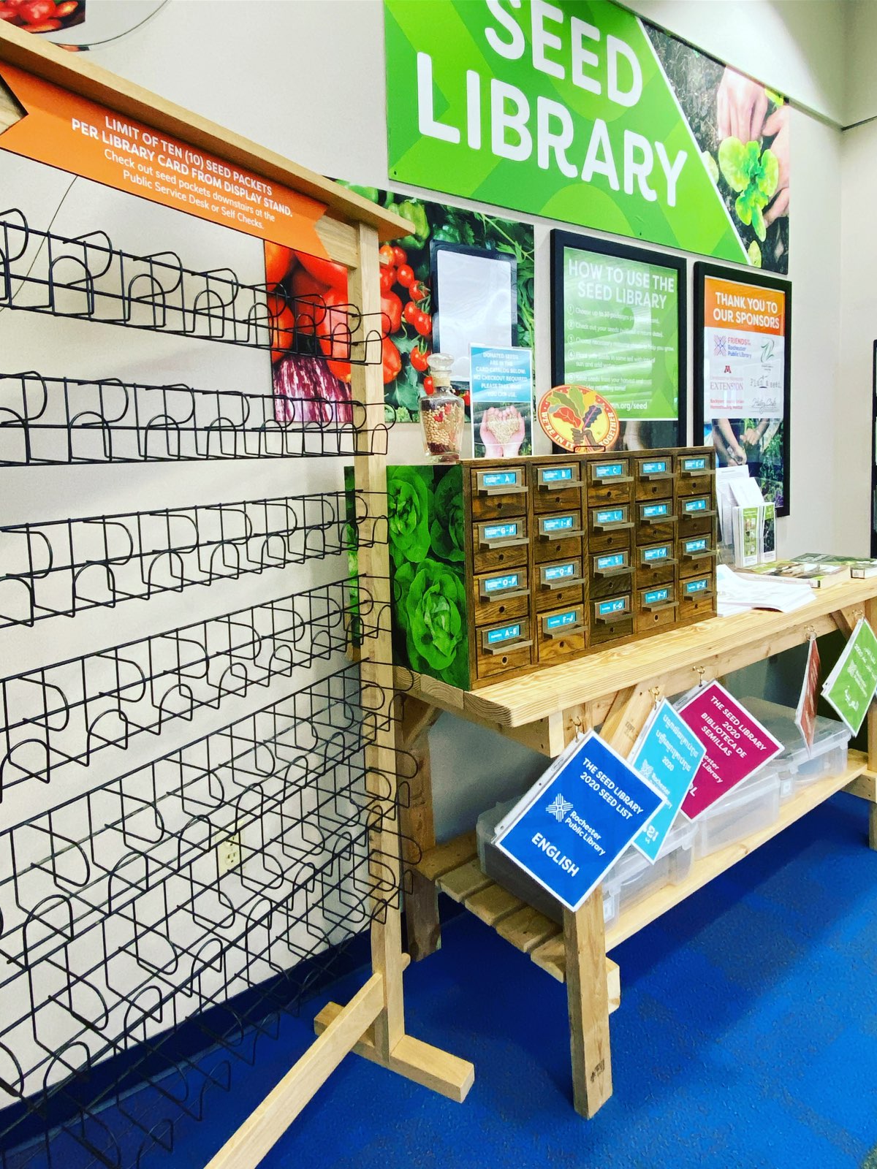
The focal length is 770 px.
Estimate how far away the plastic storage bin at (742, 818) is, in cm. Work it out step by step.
Opposite edges: (693, 849), (780, 786)
Physical size ≈ 25.9 cm
Size in pixels = sqrt((780 - 693)^2 + (849 - 786)^2) = 107 px
Distance from the camera = focal length * physical size / size in pixels = 770 * 25.9 / 107 = 186.4 cm
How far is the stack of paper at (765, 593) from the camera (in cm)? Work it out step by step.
Opposite edges: (716, 590), (813, 590)
Physical size ≈ 24.6 cm
Size in pixels = 813 - 716 = 97 px
Distance from the camera = focal length * physical size / size in pixels = 770 * 24.6 / 97 = 195.3 cm
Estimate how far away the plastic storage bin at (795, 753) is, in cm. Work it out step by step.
Opposite edges: (745, 697), (786, 798)
Physical size ≈ 30.3 cm
Size in pixels = sqrt((786 - 745)^2 + (798 - 697)^2) = 109 px
Distance from the camera = focal length * physical size / size in pixels = 770 * 30.3 / 109 = 214.0 cm
